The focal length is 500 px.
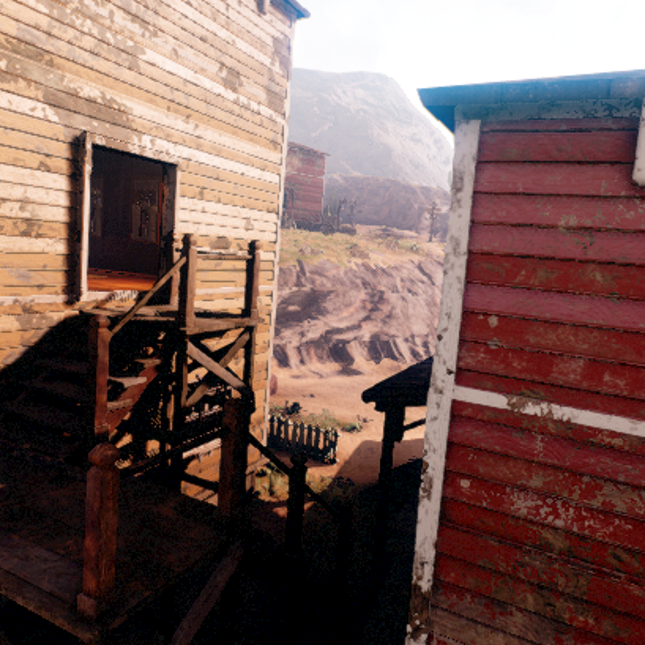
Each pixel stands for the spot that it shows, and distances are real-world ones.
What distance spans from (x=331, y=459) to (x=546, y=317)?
11.9 metres

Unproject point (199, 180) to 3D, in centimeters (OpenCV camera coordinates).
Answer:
(-216, -258, 922)

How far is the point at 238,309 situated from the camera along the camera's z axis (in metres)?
10.7

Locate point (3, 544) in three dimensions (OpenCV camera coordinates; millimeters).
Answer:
(-2559, 1792, 4517)

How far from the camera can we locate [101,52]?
23.8 ft

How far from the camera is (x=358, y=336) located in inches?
1077

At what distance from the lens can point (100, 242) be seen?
14255mm

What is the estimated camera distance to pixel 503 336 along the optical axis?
348 cm

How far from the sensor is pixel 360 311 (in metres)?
28.1

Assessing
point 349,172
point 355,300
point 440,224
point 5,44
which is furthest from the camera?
point 349,172

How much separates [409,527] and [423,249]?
1111 inches

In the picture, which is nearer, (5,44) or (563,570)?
(563,570)

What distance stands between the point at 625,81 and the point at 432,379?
2.31m

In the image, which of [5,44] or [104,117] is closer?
[5,44]

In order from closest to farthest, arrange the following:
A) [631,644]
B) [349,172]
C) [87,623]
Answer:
[631,644], [87,623], [349,172]

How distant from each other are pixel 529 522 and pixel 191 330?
4611 millimetres

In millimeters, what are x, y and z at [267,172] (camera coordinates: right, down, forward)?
(-1135, -3249, 10865)

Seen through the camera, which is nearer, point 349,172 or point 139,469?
point 139,469

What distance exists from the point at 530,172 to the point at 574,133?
0.37 meters

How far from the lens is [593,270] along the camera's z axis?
3.15 meters

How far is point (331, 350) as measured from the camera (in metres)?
26.6

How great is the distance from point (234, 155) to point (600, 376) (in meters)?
8.39

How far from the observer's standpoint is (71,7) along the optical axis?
6800 mm
